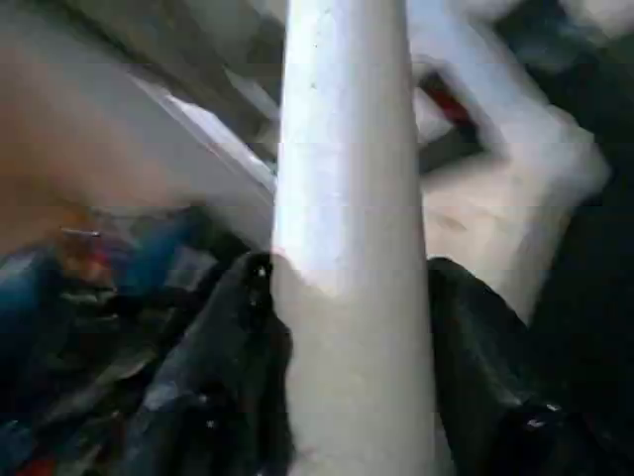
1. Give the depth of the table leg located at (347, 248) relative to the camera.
0.08 meters
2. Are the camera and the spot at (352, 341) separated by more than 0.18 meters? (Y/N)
N
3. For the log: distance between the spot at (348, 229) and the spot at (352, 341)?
0.02 meters
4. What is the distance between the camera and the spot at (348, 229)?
0.08 meters
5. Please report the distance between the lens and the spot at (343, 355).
0.08 meters
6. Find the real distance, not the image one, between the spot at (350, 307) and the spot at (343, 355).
0.01 meters
